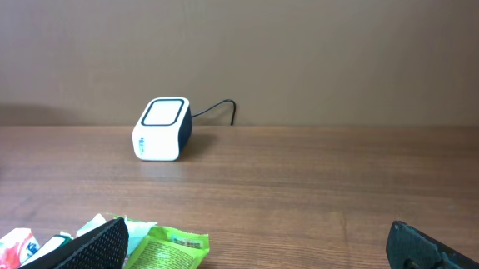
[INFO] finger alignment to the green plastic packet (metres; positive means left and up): [0.088, -0.148]
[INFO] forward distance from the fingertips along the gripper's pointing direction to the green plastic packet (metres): 0.119
